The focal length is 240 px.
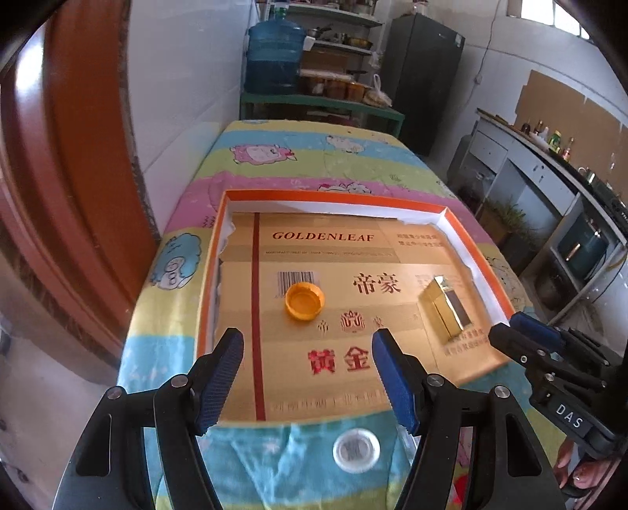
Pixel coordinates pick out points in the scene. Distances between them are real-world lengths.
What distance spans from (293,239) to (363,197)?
0.104m

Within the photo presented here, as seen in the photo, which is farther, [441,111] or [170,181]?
[441,111]

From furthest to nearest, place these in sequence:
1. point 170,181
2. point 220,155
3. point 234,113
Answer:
point 234,113 > point 220,155 > point 170,181

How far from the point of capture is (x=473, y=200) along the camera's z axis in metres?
1.311

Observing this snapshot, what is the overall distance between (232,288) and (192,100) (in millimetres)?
319

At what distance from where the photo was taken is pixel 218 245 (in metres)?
0.210

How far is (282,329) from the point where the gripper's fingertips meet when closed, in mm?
55

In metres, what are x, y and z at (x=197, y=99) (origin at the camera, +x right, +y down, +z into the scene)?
(-0.191, -0.288, 0.304)

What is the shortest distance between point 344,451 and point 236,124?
0.688 meters

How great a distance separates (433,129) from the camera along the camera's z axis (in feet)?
6.124

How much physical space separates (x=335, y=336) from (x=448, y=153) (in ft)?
8.218

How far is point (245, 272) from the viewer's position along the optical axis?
0.676ft

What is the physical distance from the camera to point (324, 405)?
0.491 feet

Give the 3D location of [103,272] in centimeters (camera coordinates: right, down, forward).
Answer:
(-17.4, 0.4, 15.0)

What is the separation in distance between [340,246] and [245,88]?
1072mm

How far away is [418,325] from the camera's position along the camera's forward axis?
202mm

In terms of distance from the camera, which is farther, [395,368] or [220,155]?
[220,155]

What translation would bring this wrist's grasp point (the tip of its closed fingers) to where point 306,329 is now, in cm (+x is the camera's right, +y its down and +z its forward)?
(-0.2, 1.2, 5.4)

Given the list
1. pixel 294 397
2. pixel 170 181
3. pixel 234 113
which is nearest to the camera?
pixel 294 397

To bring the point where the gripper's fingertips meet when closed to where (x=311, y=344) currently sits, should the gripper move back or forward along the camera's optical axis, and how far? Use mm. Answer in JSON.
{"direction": "forward", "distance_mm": 47}

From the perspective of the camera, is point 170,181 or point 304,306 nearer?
point 304,306

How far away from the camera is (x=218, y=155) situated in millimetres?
387

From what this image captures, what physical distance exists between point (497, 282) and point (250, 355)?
0.269 meters

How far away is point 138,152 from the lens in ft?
0.548

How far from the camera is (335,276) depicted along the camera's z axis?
22.1 cm

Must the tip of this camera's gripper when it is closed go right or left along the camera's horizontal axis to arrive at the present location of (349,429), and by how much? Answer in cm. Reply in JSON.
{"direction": "right", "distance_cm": 2.8}

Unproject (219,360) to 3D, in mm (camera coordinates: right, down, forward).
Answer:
(-35, 36, 87)
